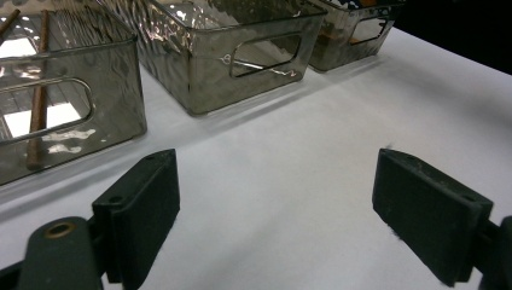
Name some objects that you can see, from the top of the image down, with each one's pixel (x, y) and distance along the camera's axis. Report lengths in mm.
1. transparent gray plastic bin: [352, 30], 308 mm
2. transparent gray plastic bin: [209, 54], 191 mm
3. transparent gray plastic bin: [85, 58], 139 mm
4. brown wooden stick: [39, 110], 192 mm

